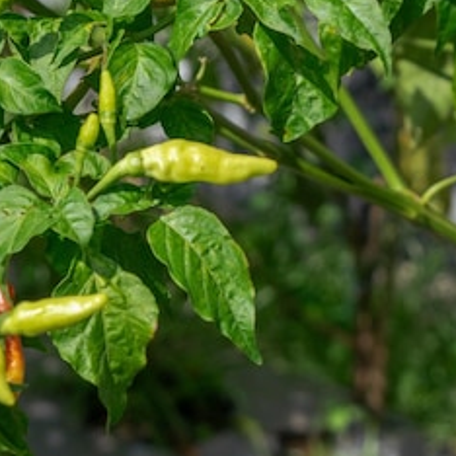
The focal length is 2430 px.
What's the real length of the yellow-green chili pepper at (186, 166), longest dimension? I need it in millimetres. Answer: roughly 47 millimetres
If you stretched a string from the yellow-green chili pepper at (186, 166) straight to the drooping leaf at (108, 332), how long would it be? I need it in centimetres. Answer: roughly 5.3 centimetres
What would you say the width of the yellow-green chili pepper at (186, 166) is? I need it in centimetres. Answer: roughly 1.2 centimetres
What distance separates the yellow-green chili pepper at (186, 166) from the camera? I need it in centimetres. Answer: roughly 69.2 centimetres
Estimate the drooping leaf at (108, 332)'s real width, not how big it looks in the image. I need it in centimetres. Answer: roughly 3.0 centimetres
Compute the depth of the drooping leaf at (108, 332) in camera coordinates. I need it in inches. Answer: roughly 27.4 inches
